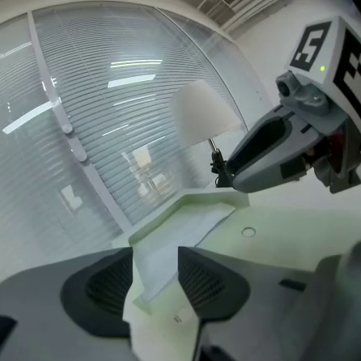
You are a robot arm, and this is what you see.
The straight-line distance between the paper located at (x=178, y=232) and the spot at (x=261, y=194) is twenty-two centimetres.
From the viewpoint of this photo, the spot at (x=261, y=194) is twenty-eight centimetres away.
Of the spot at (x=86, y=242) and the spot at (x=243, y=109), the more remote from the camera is the spot at (x=243, y=109).
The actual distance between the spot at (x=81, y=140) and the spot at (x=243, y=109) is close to one hundred four centimetres.
